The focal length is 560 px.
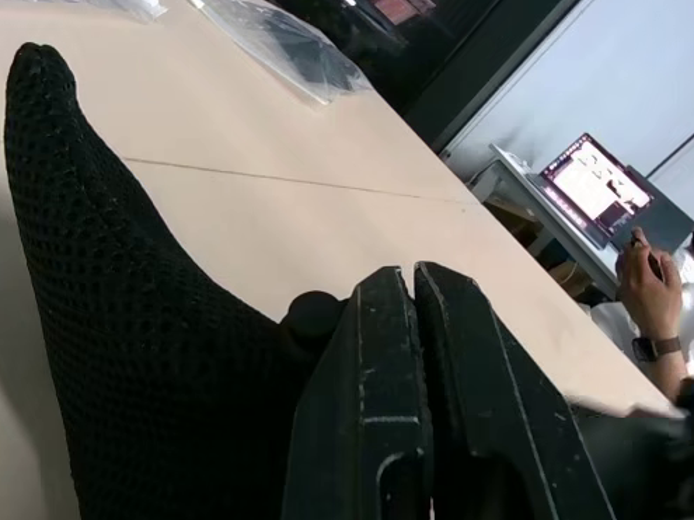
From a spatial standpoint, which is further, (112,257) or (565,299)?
(565,299)

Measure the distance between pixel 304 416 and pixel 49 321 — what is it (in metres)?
0.087

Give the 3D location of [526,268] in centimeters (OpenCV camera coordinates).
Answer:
(20.7, 0.9, 64.1)

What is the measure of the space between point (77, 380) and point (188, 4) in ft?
1.487

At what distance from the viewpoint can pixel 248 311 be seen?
0.108 metres

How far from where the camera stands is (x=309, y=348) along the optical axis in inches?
3.74

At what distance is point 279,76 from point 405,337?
0.482 m

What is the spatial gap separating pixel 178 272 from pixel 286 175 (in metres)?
0.263

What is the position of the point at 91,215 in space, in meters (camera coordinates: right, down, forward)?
(-0.054, -0.010, 0.118)

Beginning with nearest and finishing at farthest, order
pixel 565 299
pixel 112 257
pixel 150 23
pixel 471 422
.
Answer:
1. pixel 471 422
2. pixel 112 257
3. pixel 150 23
4. pixel 565 299

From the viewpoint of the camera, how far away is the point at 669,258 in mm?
901

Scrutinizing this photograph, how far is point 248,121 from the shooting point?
391mm

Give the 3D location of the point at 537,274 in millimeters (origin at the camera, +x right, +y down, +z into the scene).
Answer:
(228, 17, 664)

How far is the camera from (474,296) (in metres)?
0.081

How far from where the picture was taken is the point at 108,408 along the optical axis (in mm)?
110

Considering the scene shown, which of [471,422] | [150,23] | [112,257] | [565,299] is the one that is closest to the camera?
[471,422]

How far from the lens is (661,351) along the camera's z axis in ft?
2.890

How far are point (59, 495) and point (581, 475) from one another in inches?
4.94

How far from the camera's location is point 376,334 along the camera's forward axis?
0.072m

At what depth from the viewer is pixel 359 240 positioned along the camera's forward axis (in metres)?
0.376

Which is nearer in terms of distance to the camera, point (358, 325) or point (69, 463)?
point (358, 325)
